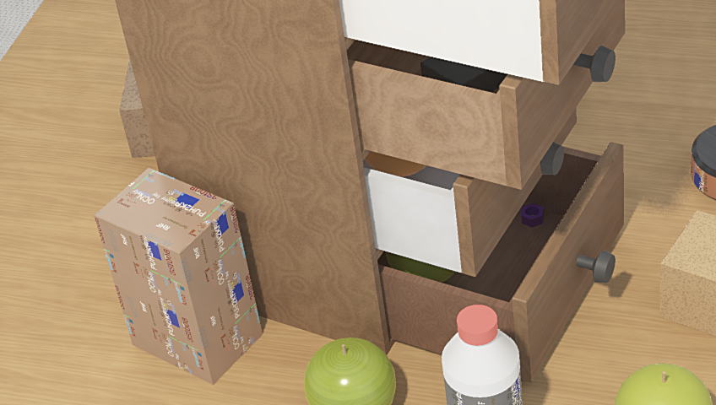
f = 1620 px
* **camera range to the box at pixel (180, 273) (feet):** 4
* **camera depth of the bottle at pixel (481, 362) (feet):** 4
* **far object pixel (558, 272) vs pixel (633, 39):** pixel (633, 39)
* **the nut at pixel (534, 212) distance to camera (feet):** 5
* **camera range to pixel (290, 296) (feet):** 5
* **farther one between pixel (703, 394) and pixel (664, 208):** pixel (664, 208)
* **Euclidean distance the nut at pixel (534, 212) to the bottle at pixel (481, 362) (feet):** 1
